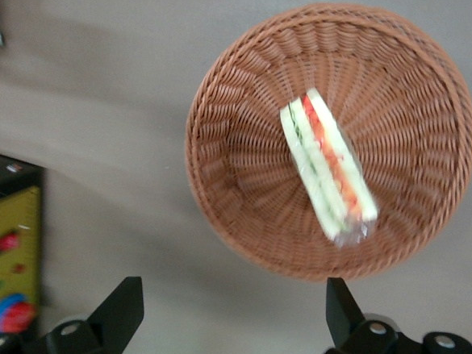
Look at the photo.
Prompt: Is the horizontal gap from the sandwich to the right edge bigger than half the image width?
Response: No

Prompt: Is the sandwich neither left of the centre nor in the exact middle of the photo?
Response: Yes

